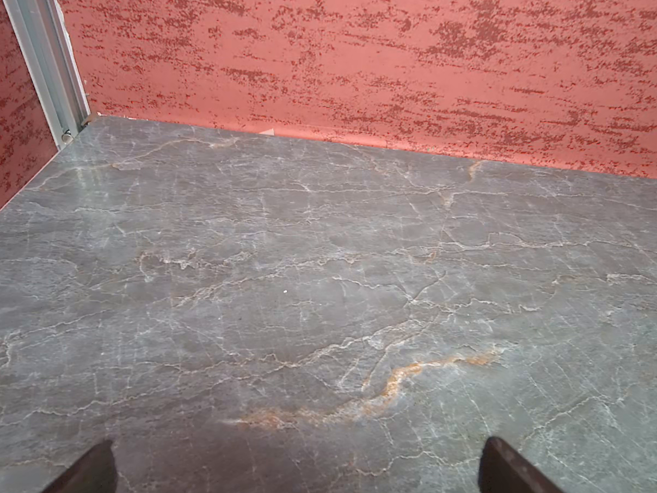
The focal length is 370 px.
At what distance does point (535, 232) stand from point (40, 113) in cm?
51.7

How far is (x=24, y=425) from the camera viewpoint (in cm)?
17.0

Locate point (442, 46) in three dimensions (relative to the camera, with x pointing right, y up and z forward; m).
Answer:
(0.113, 0.189, 0.386)

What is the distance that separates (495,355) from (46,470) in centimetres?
25.5

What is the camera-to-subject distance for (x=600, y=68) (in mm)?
403

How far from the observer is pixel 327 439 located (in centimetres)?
19.1

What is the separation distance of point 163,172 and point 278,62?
0.167 metres

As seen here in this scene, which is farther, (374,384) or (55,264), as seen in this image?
(55,264)

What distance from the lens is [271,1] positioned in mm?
357

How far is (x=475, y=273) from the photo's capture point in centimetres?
29.9

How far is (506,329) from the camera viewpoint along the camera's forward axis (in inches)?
10.39

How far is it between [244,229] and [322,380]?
0.438 feet

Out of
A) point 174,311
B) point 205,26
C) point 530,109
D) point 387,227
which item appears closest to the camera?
point 174,311

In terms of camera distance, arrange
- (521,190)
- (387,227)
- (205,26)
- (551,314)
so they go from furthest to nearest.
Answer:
1. (521,190)
2. (205,26)
3. (387,227)
4. (551,314)

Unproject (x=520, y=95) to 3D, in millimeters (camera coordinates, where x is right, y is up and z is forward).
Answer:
(206, 152, 420)

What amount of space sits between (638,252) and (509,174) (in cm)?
13.0

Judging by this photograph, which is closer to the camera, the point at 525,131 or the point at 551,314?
the point at 551,314

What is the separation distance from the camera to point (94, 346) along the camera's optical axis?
203 mm

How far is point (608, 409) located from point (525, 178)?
0.247 metres

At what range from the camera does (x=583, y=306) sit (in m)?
0.290

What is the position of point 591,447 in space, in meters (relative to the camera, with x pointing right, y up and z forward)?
(0.142, -0.103, 0.213)

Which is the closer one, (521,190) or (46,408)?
(46,408)

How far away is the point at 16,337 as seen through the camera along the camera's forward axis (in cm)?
19.9
